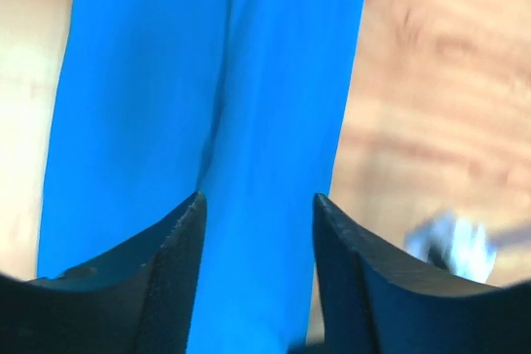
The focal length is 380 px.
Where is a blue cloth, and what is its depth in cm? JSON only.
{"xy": [208, 67], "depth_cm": 23.5}
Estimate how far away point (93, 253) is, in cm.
24.1
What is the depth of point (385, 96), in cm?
31.0
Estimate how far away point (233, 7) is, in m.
0.233
